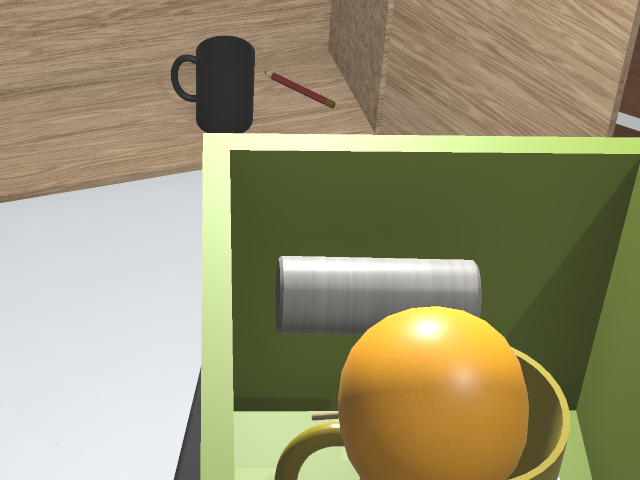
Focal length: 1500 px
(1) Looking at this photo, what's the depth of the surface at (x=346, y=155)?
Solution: about 25.1 in
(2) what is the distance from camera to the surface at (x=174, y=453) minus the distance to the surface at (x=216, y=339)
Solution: about 43.8 in
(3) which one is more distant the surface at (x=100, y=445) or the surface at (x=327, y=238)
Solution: the surface at (x=100, y=445)
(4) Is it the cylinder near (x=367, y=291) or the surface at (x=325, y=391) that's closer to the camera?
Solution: the cylinder near (x=367, y=291)
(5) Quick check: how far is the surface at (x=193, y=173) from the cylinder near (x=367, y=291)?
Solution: about 55.8 in
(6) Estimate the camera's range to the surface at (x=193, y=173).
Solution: about 79.5 in
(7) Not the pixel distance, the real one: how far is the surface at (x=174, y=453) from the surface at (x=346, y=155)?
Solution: about 42.3 in
